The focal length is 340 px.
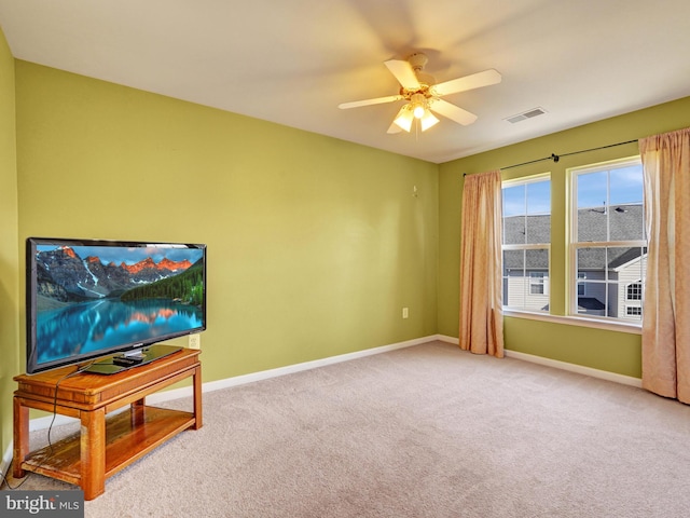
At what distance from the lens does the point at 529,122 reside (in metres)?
3.36

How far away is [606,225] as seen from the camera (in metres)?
3.39

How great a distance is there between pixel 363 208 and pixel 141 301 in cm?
257

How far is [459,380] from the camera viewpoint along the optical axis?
3.28 meters

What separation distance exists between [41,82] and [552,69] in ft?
11.6

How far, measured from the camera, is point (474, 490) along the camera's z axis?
1.73m

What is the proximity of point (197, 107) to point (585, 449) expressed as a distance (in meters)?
3.78

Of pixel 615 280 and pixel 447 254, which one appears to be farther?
pixel 447 254

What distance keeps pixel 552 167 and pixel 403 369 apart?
8.77 ft

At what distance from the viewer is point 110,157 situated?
101 inches

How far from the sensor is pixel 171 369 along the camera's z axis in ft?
7.11

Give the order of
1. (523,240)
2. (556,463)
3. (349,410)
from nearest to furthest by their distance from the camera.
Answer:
(556,463)
(349,410)
(523,240)

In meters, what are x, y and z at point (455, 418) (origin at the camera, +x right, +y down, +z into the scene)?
(0.81, 1.17, 2.51)

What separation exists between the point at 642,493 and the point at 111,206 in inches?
145

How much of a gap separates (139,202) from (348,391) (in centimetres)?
232

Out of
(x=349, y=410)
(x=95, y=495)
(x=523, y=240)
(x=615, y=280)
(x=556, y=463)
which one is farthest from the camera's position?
(x=523, y=240)

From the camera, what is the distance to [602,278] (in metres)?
3.44

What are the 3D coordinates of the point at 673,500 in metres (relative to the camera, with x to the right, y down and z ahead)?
(1.60, 1.17, 1.67)

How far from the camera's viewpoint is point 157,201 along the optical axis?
2.76 meters

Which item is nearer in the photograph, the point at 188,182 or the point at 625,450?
the point at 625,450

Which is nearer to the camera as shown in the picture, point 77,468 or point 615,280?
point 77,468

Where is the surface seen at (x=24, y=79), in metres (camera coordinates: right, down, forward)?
(-2.13, -1.19, 2.28)

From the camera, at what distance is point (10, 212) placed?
2.10m
